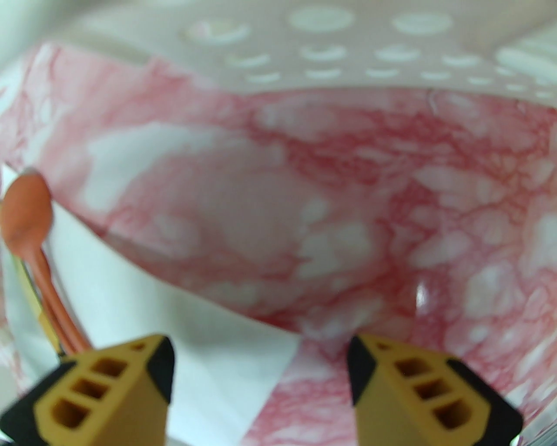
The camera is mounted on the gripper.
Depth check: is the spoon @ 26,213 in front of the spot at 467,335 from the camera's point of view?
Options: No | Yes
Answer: No
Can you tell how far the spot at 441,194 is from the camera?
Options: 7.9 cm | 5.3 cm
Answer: 7.9 cm
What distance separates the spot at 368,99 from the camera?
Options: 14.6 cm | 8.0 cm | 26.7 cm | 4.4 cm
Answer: 8.0 cm
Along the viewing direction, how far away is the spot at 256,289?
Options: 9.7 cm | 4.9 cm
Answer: 9.7 cm
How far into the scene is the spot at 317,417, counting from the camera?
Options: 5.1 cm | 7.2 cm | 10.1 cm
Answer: 10.1 cm
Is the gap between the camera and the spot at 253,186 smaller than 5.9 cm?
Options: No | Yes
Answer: No
